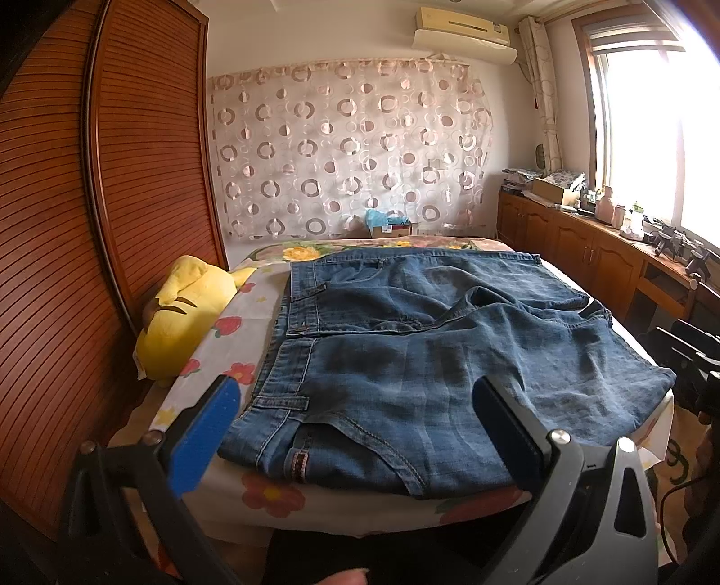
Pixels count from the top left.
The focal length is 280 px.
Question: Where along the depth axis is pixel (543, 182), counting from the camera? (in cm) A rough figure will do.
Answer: Looks like 152 cm.

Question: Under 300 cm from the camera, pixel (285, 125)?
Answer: Yes

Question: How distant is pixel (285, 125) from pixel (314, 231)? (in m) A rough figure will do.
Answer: Best guess: 0.90 m.

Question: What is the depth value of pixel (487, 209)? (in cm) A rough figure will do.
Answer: 213 cm, roughly.

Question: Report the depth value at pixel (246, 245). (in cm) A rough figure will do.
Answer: Its depth is about 220 cm.

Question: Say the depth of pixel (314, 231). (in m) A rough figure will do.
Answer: About 2.18 m.

